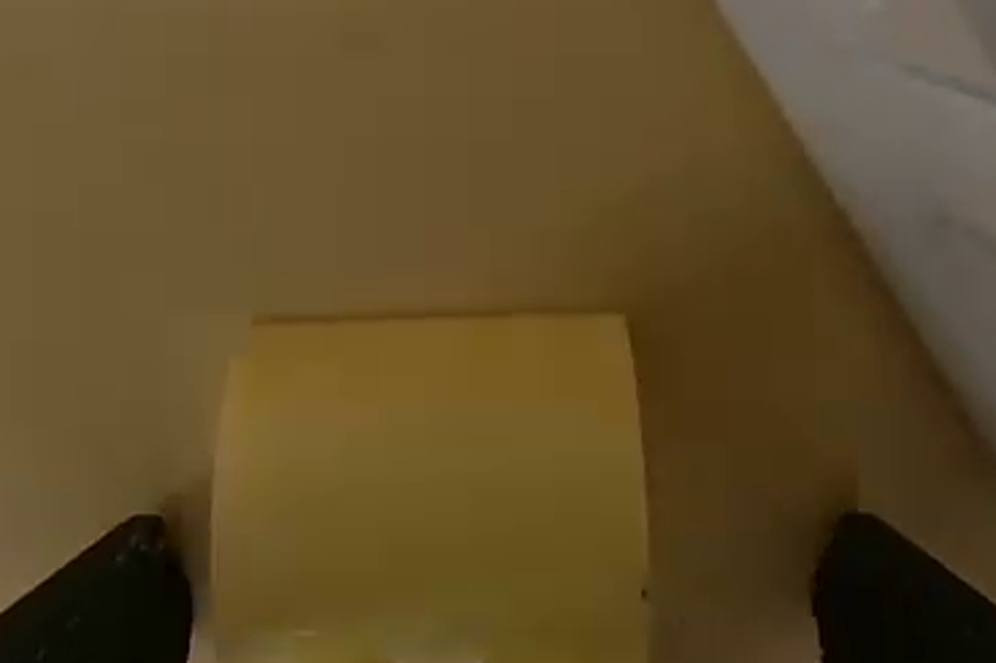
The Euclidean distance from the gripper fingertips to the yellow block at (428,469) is 0.02 m.
